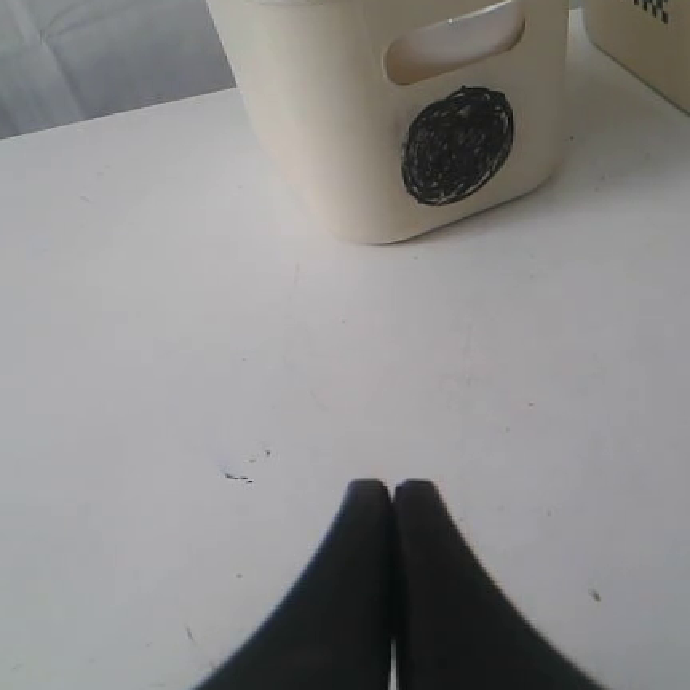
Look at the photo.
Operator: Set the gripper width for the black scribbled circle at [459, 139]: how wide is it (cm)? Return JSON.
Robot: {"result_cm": 6.8}
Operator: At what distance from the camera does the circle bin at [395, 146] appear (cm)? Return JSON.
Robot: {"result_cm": 41.7}
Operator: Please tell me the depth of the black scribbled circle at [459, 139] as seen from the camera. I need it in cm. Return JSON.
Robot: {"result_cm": 42.9}
